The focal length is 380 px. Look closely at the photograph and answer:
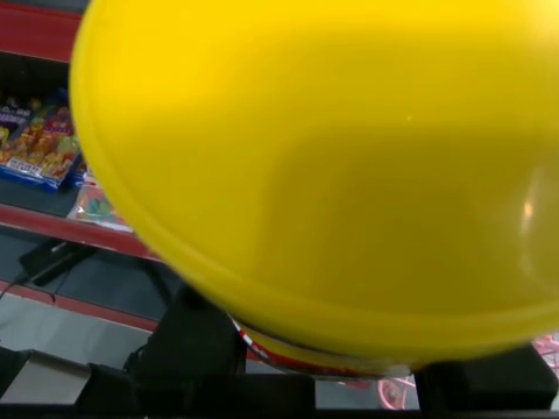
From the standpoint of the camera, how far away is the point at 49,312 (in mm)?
1105

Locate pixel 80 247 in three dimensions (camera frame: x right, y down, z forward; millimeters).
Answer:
(-560, 107, 1089)

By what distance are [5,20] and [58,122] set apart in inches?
19.56

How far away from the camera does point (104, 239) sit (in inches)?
27.70

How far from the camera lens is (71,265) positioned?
3.594 feet

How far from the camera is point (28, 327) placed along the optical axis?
1093 mm

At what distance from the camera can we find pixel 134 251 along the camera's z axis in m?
0.707

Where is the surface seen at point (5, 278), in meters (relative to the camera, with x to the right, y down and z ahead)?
(-0.762, 0.193, 1.074)

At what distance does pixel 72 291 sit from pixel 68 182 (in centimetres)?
47.1

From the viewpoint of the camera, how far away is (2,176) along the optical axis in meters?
0.744

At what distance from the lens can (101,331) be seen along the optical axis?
1.078 metres

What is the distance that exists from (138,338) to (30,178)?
547mm

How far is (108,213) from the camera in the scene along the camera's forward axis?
2.281ft

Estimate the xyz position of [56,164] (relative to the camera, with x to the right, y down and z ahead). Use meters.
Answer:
(-0.423, -0.085, 0.731)

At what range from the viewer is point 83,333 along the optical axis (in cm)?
107.8
